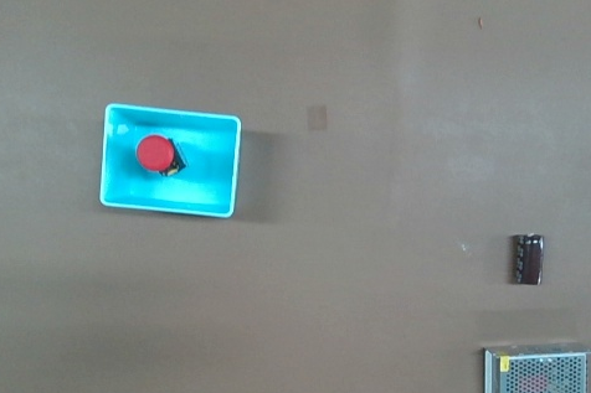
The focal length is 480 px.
1. Checking: how far is the red button located at x=157, y=150 from my camera right now?
About 50.3 cm.
2. Quick one: is the red button located at x=157, y=150 under 8.6 cm wide?
Yes.
